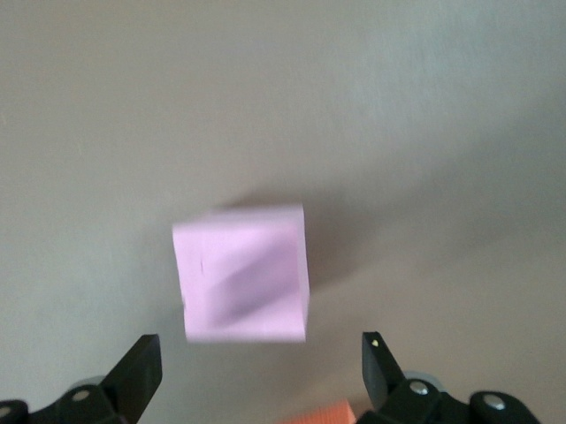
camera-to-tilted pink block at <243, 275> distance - 170 mm
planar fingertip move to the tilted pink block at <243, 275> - 10 mm left, 28 mm up
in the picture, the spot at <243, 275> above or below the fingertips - above
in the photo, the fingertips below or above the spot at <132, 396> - above
